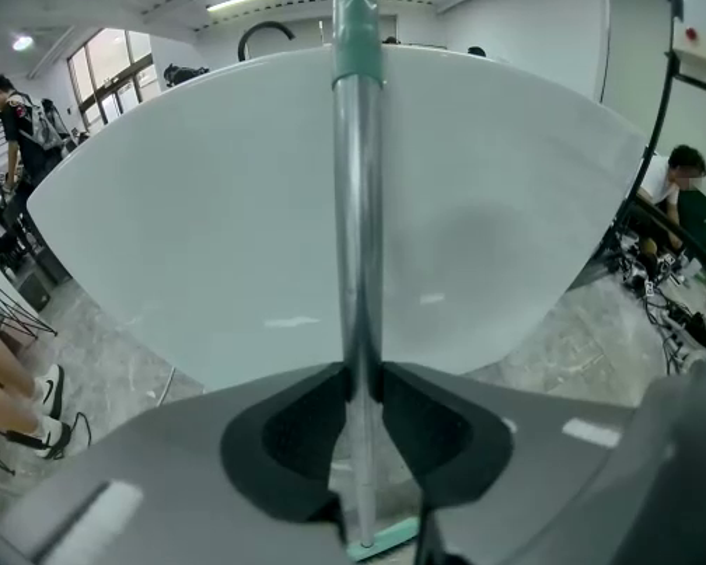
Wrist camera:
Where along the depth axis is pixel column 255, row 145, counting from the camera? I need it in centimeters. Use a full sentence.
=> Pixel column 255, row 145 is at a depth of 8.8 cm.
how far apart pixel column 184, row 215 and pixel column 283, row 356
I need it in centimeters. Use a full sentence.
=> A straight line from pixel column 184, row 215 to pixel column 283, row 356 would be 17.3 cm long.
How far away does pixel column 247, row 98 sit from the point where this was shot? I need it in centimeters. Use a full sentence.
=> The distance from the camera to pixel column 247, row 98 is 7.2 cm.
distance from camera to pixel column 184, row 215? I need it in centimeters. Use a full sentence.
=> From where the picture was taken, pixel column 184, row 215 is about 10.3 cm away.
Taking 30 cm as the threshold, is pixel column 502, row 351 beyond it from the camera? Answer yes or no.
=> Yes.
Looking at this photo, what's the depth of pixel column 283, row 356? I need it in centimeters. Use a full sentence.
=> The estimated depth of pixel column 283, row 356 from the camera is 22.4 cm.
